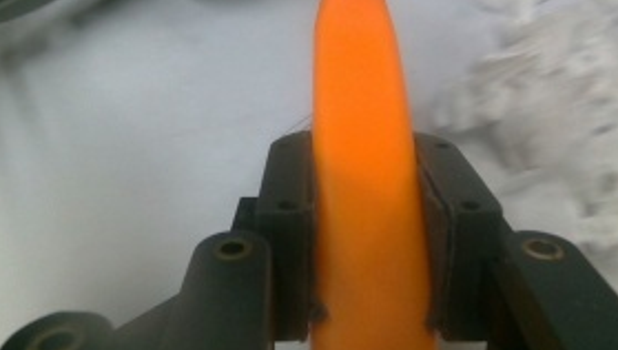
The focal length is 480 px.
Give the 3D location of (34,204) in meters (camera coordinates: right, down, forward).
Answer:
(-0.129, 0.014, 0.230)

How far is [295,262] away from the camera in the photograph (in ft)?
0.253

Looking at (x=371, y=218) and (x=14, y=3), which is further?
(x=14, y=3)

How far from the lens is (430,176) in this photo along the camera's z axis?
8.6cm

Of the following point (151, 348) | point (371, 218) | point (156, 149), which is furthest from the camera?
point (156, 149)

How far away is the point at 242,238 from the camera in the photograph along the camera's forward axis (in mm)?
74

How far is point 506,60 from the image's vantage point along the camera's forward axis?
0.169 meters

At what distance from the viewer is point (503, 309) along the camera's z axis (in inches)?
2.79

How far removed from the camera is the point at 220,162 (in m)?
0.198

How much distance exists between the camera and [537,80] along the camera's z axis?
6.36 inches

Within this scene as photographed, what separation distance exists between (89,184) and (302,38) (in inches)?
4.61

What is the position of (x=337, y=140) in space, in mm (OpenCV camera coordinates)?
(5, -7, 90)

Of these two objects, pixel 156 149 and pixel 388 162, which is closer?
pixel 388 162

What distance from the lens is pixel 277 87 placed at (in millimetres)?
205

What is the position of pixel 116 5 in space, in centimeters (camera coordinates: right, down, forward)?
(-11.6, -10.2, 28.5)

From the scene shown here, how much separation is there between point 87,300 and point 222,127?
0.086 m

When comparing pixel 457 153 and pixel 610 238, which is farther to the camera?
pixel 610 238

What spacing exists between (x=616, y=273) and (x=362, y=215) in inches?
3.35

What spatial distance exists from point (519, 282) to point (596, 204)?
9.2cm

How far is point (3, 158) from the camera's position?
0.255m

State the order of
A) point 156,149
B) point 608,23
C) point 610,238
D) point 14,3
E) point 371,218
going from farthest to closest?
point 14,3 > point 156,149 > point 608,23 > point 610,238 > point 371,218

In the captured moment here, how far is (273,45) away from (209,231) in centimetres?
9.0

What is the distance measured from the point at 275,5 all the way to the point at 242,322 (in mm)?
201
